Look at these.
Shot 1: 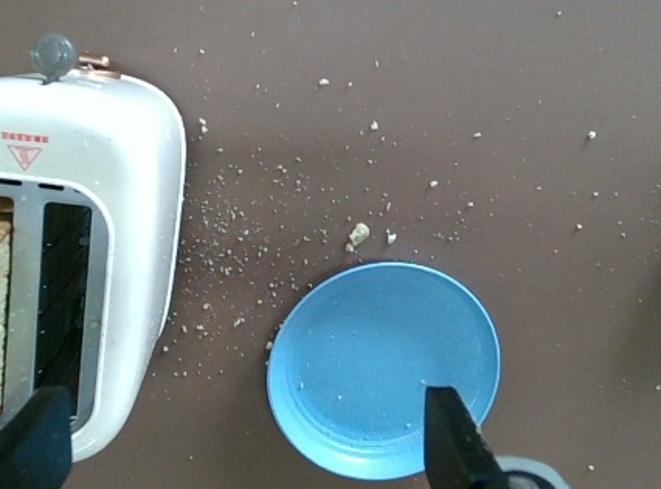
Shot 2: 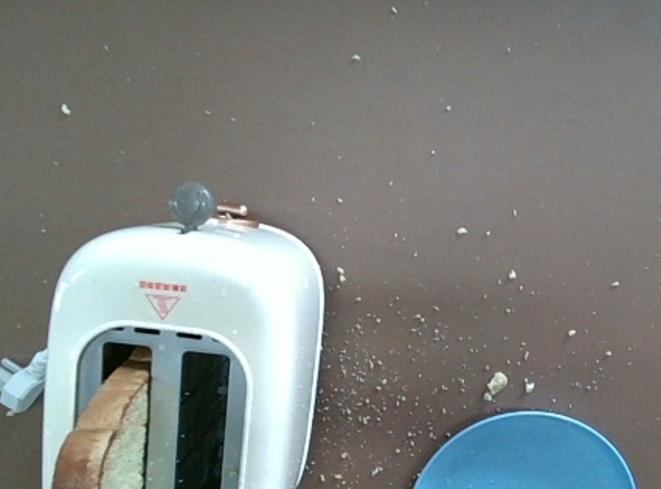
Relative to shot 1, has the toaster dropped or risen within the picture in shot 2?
dropped
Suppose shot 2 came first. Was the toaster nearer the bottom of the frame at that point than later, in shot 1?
yes
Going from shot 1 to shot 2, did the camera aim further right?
no
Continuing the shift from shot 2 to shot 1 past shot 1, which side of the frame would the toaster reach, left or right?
left
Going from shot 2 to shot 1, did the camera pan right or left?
right
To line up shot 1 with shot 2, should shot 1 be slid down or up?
down
